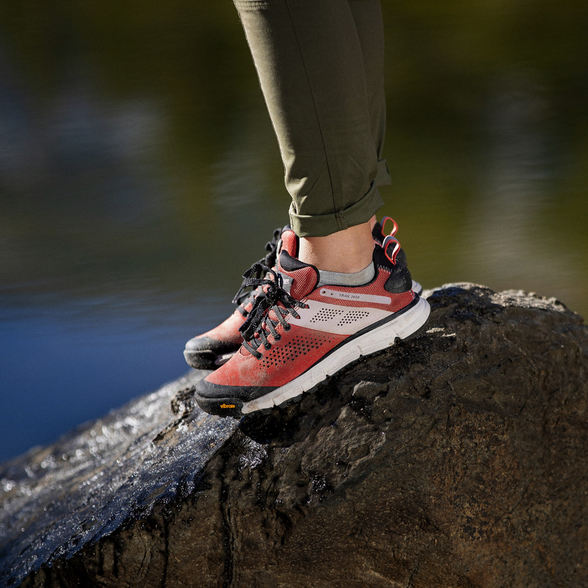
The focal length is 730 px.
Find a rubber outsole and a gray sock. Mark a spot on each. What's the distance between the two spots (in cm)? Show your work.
Rubber outsole: pixel (327, 364), depth ~ 83.2 cm
Gray sock: pixel (347, 277), depth ~ 83.2 cm
Gap in the image plane ~ 10.1 cm
Depth gap = 83.2 - 83.2 = 0.0 cm
Straight-line distance = sqrt(gap in the image plane**2 + depth gap**2) = sqrt(10.1**2 + 0.0**2) = 10.1 cm
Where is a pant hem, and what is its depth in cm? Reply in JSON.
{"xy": [337, 217], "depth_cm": 76.5}
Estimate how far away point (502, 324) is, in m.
0.91
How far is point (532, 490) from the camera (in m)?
0.84
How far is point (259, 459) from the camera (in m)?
0.80
